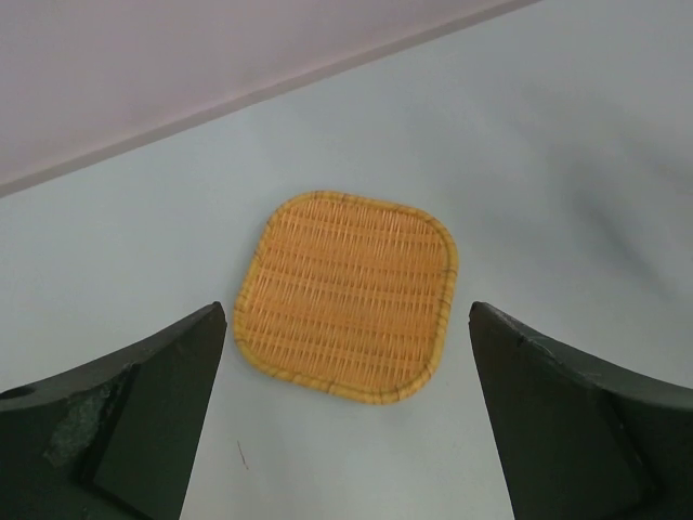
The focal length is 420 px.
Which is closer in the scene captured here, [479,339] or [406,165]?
[479,339]

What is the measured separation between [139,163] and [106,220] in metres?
0.083

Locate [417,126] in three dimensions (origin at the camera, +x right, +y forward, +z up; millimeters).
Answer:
(82, 513, 167)

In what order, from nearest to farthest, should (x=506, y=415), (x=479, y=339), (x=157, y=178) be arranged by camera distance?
(x=506, y=415) < (x=479, y=339) < (x=157, y=178)

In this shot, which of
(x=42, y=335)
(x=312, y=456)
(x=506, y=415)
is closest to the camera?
(x=506, y=415)

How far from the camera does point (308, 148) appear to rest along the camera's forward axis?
0.510 m

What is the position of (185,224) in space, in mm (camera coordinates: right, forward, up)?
(-186, 478, 44)

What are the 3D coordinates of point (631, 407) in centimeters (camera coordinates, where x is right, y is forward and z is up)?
(4.5, 6.6, -2.3)

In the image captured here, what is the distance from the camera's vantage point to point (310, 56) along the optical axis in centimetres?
55.6

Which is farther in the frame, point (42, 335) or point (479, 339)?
point (42, 335)

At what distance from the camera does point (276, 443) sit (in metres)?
0.379

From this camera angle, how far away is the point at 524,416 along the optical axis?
4.09 inches

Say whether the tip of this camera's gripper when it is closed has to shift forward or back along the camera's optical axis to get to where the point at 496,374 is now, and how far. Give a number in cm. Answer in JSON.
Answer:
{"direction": "back", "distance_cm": 2.5}

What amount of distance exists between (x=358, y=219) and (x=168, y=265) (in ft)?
0.700

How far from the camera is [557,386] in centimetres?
8.8

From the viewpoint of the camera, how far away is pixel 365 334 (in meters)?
0.403

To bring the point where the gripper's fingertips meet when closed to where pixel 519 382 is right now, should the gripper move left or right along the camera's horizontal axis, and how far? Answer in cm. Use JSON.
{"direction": "right", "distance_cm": 4.5}

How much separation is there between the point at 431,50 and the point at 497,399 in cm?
55.2

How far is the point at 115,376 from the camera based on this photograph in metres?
0.084

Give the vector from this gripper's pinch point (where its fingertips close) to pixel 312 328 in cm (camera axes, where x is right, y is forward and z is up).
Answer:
(-3.5, 25.9, -4.5)

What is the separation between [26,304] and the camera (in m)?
0.451

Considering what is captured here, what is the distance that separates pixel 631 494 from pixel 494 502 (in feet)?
1.097

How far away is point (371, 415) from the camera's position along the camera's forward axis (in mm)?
383

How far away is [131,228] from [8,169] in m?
0.185

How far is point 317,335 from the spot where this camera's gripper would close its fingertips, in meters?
0.262

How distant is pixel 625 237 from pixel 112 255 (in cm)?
55.3

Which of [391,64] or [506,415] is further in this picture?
[391,64]
